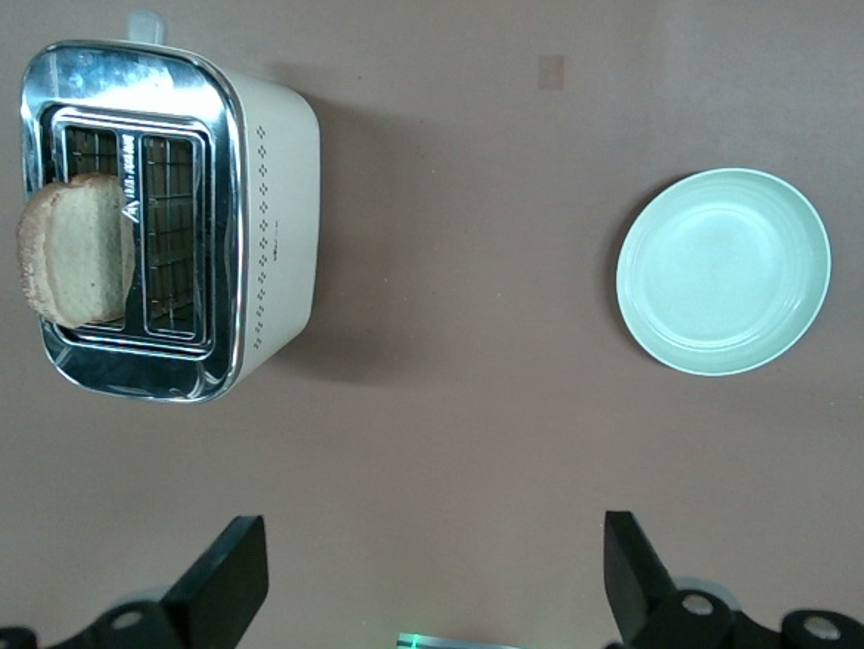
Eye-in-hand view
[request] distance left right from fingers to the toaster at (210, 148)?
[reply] 16.4 centimetres left, approximately.
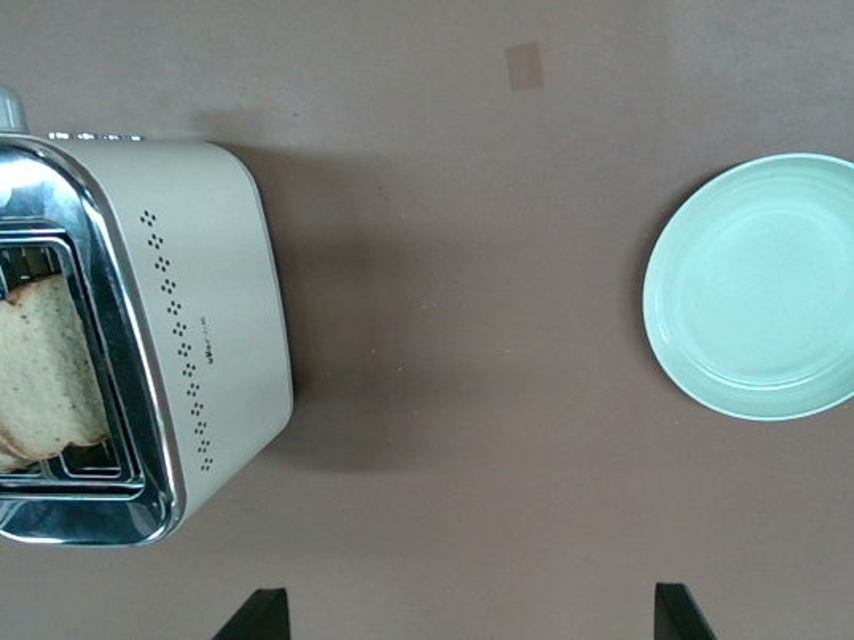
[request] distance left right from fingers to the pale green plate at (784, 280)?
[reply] 21.2 centimetres right, approximately.
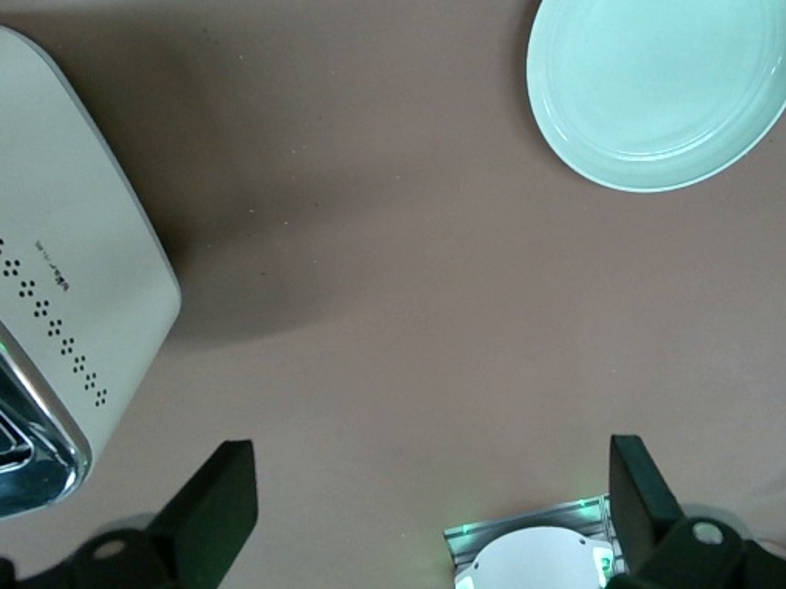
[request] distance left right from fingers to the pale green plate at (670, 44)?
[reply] 14.8 centimetres right, approximately.
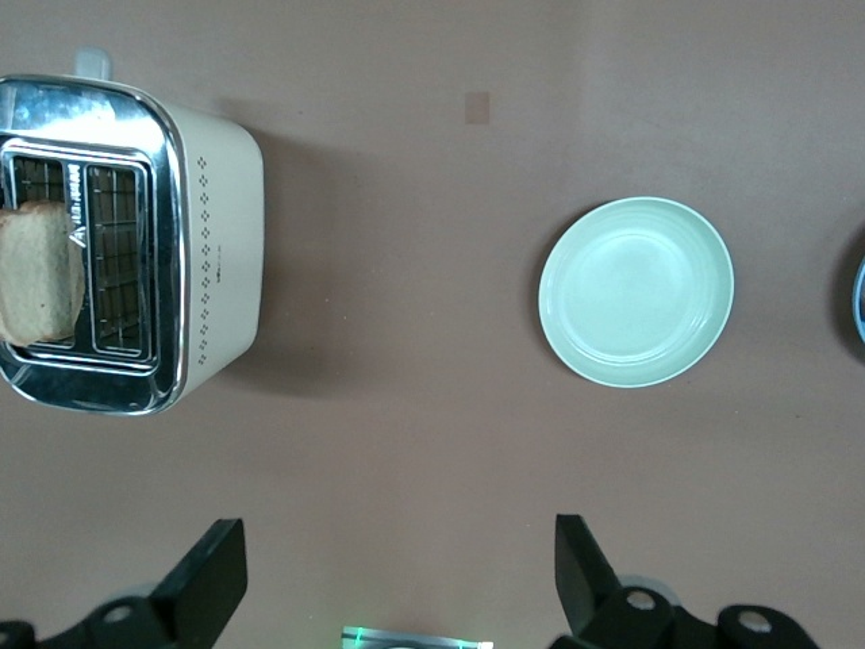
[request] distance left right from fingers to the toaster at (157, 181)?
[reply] 18.7 centimetres left, approximately.
